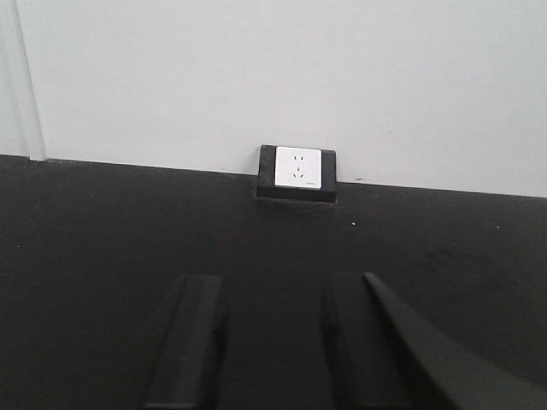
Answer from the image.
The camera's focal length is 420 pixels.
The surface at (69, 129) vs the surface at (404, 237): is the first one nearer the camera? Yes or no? No.
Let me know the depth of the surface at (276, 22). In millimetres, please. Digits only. 709
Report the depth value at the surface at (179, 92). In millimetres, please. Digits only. 772
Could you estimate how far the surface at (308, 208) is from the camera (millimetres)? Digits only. 752
